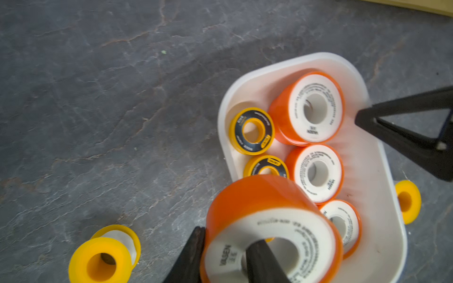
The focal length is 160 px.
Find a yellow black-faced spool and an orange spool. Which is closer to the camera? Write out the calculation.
Yellow black-faced spool: at (252, 115), depth ≈ 18.2 cm
Orange spool: at (262, 207), depth ≈ 7.1 cm
Comparison: 7.1 < 18.2
Answer: orange spool
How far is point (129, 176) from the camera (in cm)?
18.6
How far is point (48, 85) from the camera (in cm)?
17.4
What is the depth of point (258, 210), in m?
0.070
